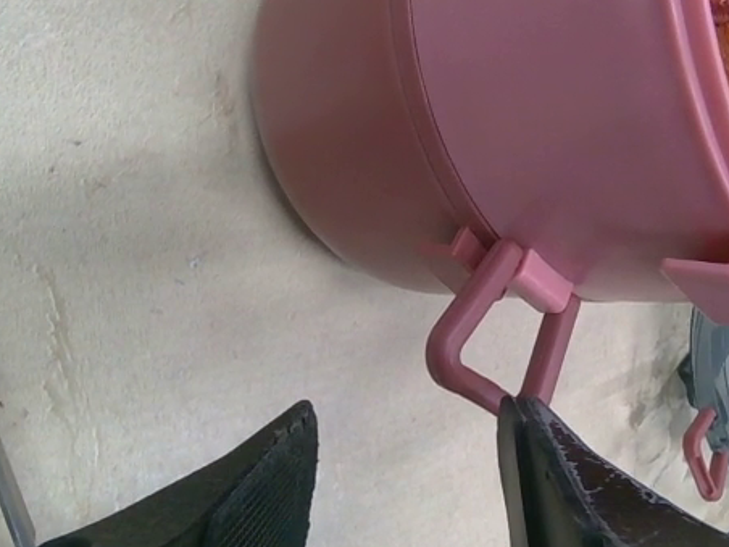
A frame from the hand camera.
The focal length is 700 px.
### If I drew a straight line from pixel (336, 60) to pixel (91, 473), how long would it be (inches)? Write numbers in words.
five inches

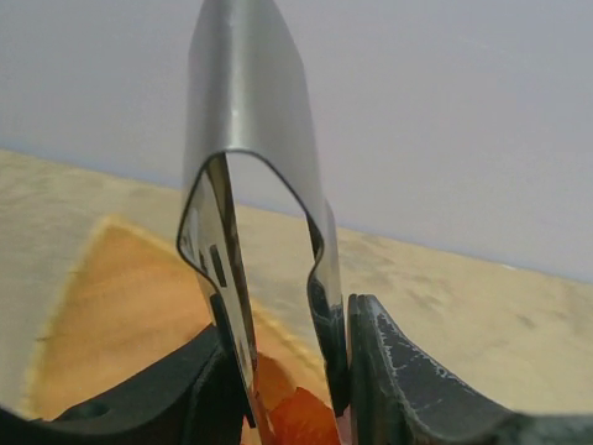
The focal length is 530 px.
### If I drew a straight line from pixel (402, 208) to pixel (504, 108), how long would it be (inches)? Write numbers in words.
six inches

